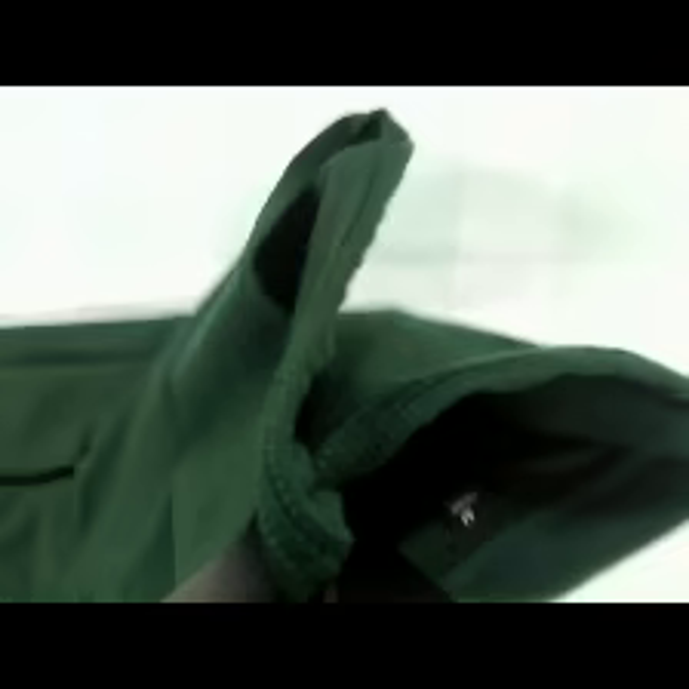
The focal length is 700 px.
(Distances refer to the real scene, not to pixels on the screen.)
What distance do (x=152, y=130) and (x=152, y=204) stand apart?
0.037m

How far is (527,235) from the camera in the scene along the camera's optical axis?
0.289 m

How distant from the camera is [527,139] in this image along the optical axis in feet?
0.951

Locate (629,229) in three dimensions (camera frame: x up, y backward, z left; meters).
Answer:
(0.060, -0.276, -0.129)

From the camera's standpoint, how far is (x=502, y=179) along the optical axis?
11.56 inches

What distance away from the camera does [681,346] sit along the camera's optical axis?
271 millimetres

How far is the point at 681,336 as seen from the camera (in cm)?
27.1

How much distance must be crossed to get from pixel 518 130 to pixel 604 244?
0.194ft

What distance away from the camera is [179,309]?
1.146 feet

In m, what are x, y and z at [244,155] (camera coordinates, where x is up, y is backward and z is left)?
(0.109, -0.337, 0.026)

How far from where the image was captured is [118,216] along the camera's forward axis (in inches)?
14.27

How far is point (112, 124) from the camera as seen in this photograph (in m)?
0.363

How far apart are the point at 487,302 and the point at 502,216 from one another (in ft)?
0.118

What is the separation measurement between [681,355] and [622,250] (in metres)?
0.046

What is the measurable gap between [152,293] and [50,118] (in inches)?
4.52

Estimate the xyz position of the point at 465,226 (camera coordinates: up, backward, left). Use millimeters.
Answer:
(66, -298, -70)

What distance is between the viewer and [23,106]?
384 millimetres

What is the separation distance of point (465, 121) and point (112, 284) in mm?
189
